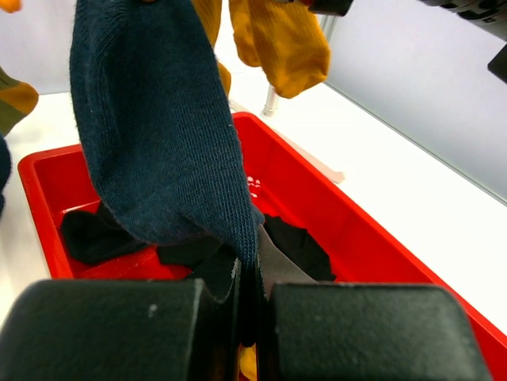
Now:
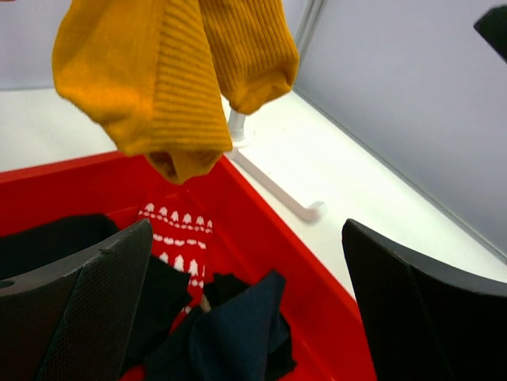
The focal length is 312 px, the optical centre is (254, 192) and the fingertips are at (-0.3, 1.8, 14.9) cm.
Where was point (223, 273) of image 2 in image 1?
[272, 215]
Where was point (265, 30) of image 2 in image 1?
[300, 29]
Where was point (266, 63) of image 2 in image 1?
[302, 56]
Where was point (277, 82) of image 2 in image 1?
[314, 72]
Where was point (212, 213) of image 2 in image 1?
[259, 174]
